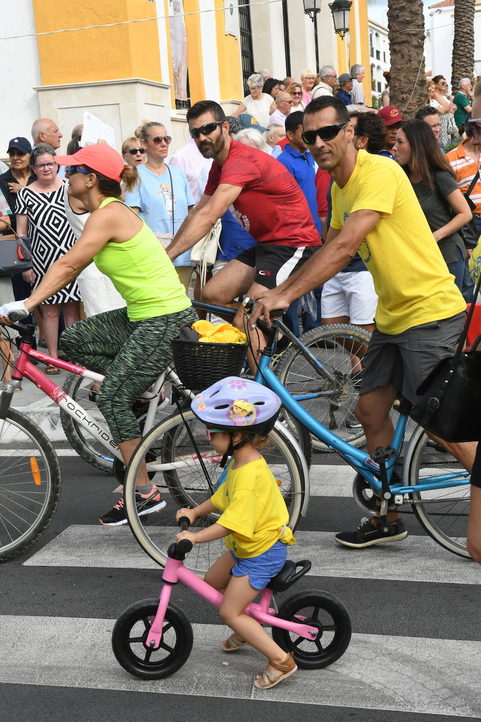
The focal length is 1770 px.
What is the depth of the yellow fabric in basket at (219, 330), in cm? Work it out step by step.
Endpoints: (191, 328), (242, 332)
Real span ≈ 23.3 cm
Apparent span = sqrt((242 - 191)^2 + (332 - 328)^2) = 51 px
Distance = focal length * real span / apparent span = 1770 * 23.3 / 51 = 808.6 cm
